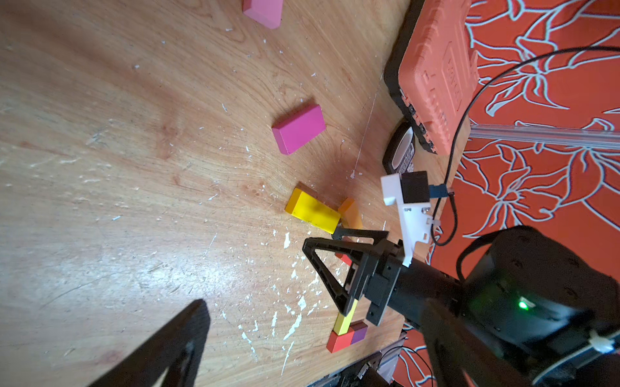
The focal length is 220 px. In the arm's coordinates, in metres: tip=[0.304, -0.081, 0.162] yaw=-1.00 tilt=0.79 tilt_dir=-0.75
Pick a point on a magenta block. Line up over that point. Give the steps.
Magenta block: at (298, 129)
Going straight down, the gripper lands at: (201, 212)
Gap right in the picture ≈ 0.100 m
Gap up in the picture ≈ 0.064 m
Picture right, in the arm's axes = (cos(yaw), sin(yaw)) = (cos(-1.00), sin(-1.00)) = (0.540, -0.841)
Picture up, in the arm's axes = (-sin(yaw), cos(yaw)) = (0.841, 0.540)
Move = gap right × picture right + gap up × picture up = 0.100 × (0.540, -0.841) + 0.064 × (0.841, 0.540) = (0.108, -0.050) m
New position = tip + move = (0.304, -0.081) + (0.108, -0.050) = (0.412, -0.131) m
Distance to move = √(0.108² + (-0.050)²) = 0.119 m
Lined up already (within 0.02 m)? 0.119 ≥ 0.02, so no
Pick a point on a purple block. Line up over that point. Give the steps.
Purple block: at (360, 328)
Going straight down, the gripper lands at: (201, 212)
Gap right in the picture ≈ 0.262 m
Gap up in the picture ≈ -0.319 m
Picture right, in the arm's axes = (cos(yaw), sin(yaw)) = (cos(-1.00), sin(-1.00)) = (0.540, -0.841)
Picture up, in the arm's axes = (-sin(yaw), cos(yaw)) = (0.841, 0.540)
Move = gap right × picture right + gap up × picture up = 0.262 × (0.540, -0.841) + (-0.319) × (0.841, 0.540) = (-0.127, -0.393) m
New position = tip + move = (0.304, -0.081) + (-0.127, -0.393) = (0.177, -0.474) m
Distance to move = √((-0.127)² + (-0.393)²) = 0.413 m
Lined up already (within 0.02 m)? 0.413 ≥ 0.02, so no
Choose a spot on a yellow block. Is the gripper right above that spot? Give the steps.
Yellow block: at (304, 207)
Going straight down, the gripper lands at: (201, 212)
Gap right in the picture ≈ 0.111 m
Gap up in the picture ≈ -0.023 m, after correcting for the viewing angle (in raw pixels, the point is above the landing spot)
Picture right, in the arm's axes = (cos(yaw), sin(yaw)) = (cos(-1.00), sin(-1.00)) = (0.540, -0.841)
Picture up, in the arm's axes = (-sin(yaw), cos(yaw)) = (0.841, 0.540)
Move = gap right × picture right + gap up × picture up = 0.111 × (0.540, -0.841) + (-0.023) × (0.841, 0.540) = (0.041, -0.106) m
New position = tip + move = (0.304, -0.081) + (0.041, -0.106) = (0.345, -0.187) m
Distance to move = √(0.041² + (-0.106)²) = 0.114 m
Lined up (within 0.02 m)? 0.114 ≥ 0.02, so no
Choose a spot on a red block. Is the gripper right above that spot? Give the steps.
Red block: at (339, 343)
Going straight down, the gripper lands at: (201, 212)
Gap right in the picture ≈ 0.192 m
Gap up in the picture ≈ -0.297 m
Picture right, in the arm's axes = (cos(yaw), sin(yaw)) = (cos(-1.00), sin(-1.00)) = (0.540, -0.841)
Picture up, in the arm's axes = (-sin(yaw), cos(yaw)) = (0.841, 0.540)
Move = gap right × picture right + gap up × picture up = 0.192 × (0.540, -0.841) + (-0.297) × (0.841, 0.540) = (-0.146, -0.322) m
New position = tip + move = (0.304, -0.081) + (-0.146, -0.322) = (0.158, -0.403) m
Distance to move = √((-0.146)² + (-0.322)²) = 0.354 m
Lined up (within 0.02 m)? 0.354 ≥ 0.02, so no
